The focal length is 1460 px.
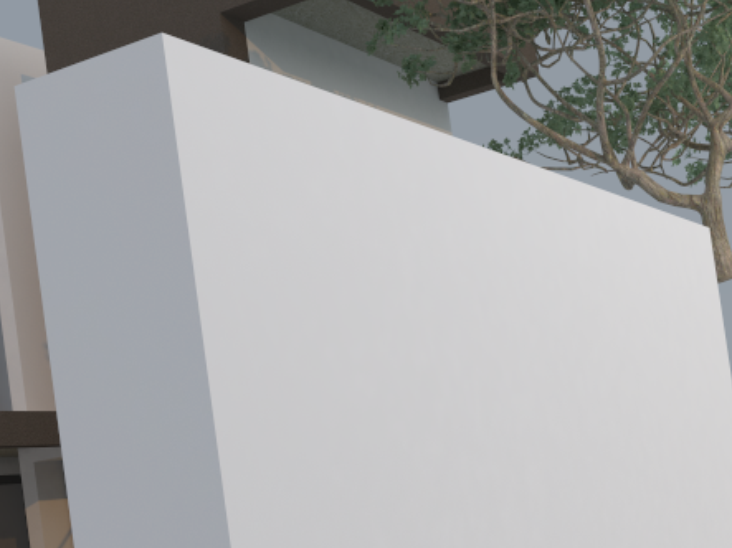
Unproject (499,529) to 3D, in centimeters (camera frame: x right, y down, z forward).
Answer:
(43, 82, 462)

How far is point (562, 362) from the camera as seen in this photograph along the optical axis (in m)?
5.32

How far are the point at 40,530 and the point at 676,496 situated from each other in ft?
24.9

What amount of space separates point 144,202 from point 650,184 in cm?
609

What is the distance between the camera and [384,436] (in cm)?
412

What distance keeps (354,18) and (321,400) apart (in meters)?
8.82

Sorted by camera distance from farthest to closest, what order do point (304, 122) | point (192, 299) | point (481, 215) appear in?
1. point (481, 215)
2. point (304, 122)
3. point (192, 299)

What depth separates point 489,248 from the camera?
16.3 ft

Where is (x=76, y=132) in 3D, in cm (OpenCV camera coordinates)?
(-72, -35, 375)

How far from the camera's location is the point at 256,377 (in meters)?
3.65

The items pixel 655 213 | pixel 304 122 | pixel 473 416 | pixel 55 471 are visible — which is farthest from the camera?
pixel 55 471

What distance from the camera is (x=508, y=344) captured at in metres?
4.95

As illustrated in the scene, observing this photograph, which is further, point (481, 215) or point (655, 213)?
point (655, 213)

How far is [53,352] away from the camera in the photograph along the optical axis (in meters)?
3.74

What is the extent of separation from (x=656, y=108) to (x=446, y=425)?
6452 mm

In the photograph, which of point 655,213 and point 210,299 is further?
point 655,213

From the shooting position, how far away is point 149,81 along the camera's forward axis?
11.9ft

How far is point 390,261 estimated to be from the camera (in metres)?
4.37

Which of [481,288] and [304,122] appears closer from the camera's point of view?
[304,122]

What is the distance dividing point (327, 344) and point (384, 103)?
31.2 ft

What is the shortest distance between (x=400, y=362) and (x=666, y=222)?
273 centimetres

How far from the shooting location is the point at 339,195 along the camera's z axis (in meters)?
4.19

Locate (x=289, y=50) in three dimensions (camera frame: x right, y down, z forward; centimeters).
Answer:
(-60, -178, 1213)
